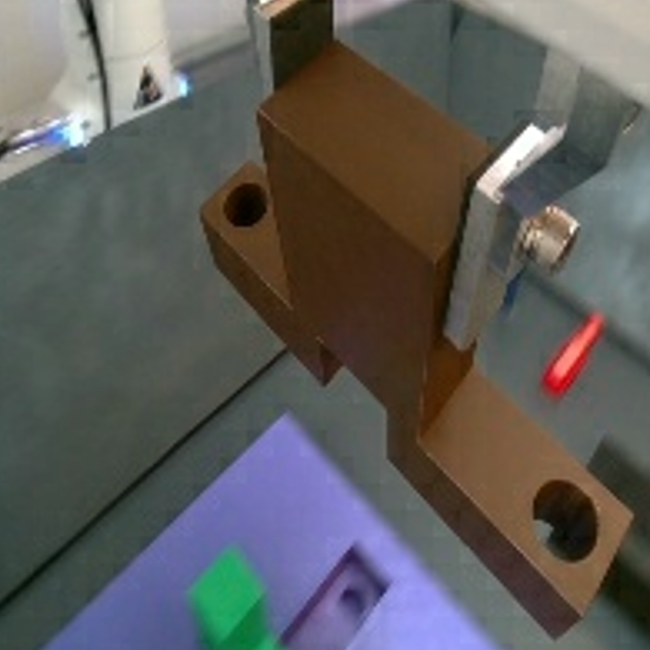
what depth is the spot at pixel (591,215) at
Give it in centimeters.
59.5 centimeters

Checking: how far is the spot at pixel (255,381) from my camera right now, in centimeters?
51.7 centimeters

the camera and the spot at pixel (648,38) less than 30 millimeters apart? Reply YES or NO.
NO

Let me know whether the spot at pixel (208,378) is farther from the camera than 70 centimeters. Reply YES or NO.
NO

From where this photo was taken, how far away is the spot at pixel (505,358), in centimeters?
55.2 centimeters

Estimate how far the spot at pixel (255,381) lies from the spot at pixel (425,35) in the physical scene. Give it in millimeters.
410 millimeters

